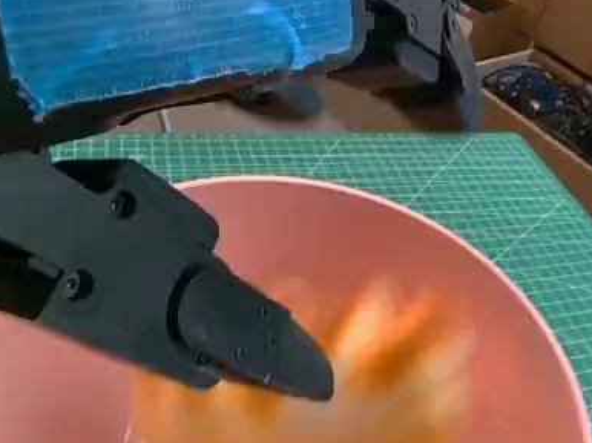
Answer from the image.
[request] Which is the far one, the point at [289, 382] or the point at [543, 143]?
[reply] The point at [543, 143].
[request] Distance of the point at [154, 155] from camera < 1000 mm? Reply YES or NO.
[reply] YES
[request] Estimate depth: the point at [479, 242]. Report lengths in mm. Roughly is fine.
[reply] Somewhere near 411 mm.
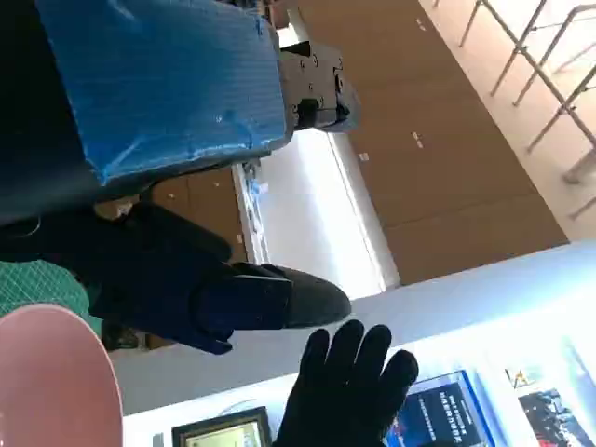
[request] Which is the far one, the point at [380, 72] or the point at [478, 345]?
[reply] The point at [380, 72].
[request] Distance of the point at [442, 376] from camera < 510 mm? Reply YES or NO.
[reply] NO
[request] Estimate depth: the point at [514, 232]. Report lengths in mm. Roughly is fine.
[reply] Somewhere near 1722 mm.
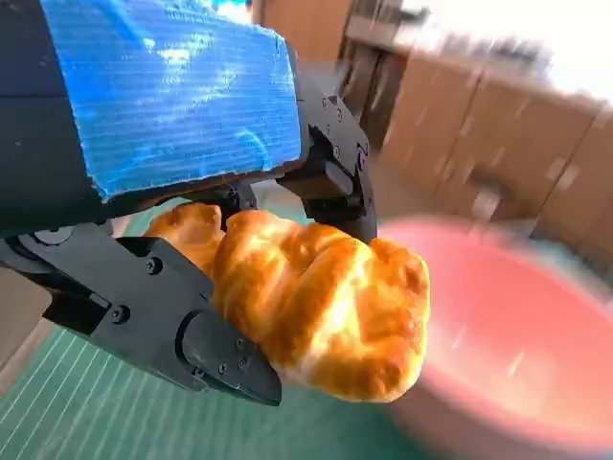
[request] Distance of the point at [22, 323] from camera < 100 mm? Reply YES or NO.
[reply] NO
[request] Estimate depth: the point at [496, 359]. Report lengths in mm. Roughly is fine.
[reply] Somewhere near 313 mm.
